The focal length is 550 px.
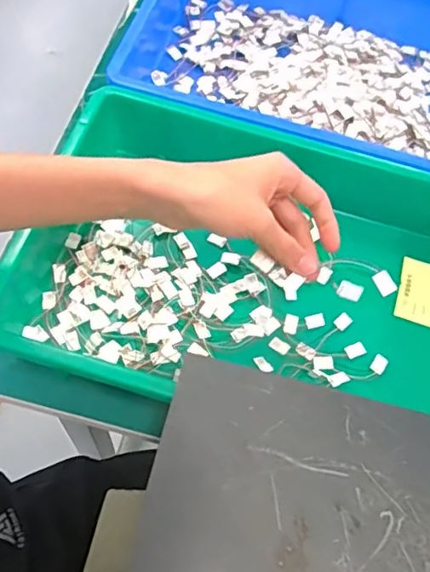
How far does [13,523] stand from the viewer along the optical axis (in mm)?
513

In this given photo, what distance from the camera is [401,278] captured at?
1.864 ft

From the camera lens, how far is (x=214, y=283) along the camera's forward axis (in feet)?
1.79

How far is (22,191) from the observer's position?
369 millimetres

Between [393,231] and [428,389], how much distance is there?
0.590 feet

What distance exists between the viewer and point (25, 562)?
1.610 feet

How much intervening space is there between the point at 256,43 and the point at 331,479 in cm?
55.8

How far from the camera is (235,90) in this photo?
2.205 feet

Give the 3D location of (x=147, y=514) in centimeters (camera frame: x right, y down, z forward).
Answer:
(-4.5, 15.2, 36.3)

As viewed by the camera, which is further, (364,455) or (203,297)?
(203,297)

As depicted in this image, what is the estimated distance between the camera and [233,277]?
0.55m

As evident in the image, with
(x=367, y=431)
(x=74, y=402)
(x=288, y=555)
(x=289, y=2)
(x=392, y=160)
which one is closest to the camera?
(x=288, y=555)

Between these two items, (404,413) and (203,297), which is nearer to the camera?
(404,413)

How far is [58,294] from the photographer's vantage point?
526 mm

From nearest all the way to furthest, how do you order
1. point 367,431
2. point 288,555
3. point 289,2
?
point 288,555 → point 367,431 → point 289,2

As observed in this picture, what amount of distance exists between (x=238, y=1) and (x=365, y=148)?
329mm

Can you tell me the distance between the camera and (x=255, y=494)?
1.208ft

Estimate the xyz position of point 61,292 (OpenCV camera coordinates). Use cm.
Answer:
(-14.6, 0.6, 52.6)

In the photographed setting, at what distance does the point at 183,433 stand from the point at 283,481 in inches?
2.99

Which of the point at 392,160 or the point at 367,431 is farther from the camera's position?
the point at 392,160

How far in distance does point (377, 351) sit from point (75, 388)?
286 mm

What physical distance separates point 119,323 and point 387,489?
267 millimetres

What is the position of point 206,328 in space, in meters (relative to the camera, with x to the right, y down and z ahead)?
(-0.008, 0.040, 0.522)
